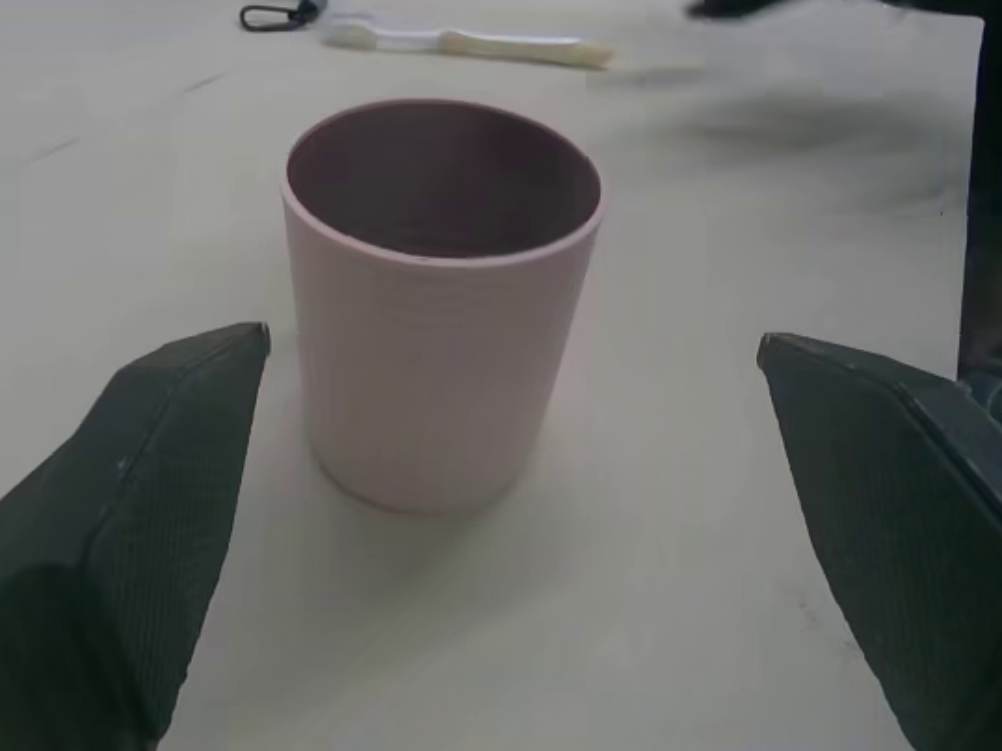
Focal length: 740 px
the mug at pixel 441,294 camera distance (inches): 6.2
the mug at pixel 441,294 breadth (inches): 2.7
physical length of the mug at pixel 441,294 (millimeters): 115
